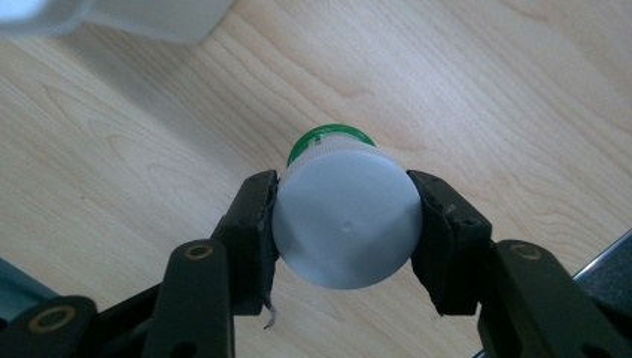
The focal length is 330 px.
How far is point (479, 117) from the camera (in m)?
0.198
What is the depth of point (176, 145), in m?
0.205
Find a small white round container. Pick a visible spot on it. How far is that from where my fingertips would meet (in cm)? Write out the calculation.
Where the fingertips would meet: at (341, 197), depth ≈ 11.2 cm
Small white round container: at (348, 206), depth ≈ 8.4 cm
Ahead = object depth − fingertip depth = 8.4 − 11.2 = -2.8 cm
Right of the fingertips ≈ 0.0 cm
Down from the fingertips ≈ 0.1 cm
Total distance = √(ahead² + right² + down²) = √((-2.8)² + 0.0² + 0.1²) = 2.8 cm
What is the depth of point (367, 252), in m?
0.087
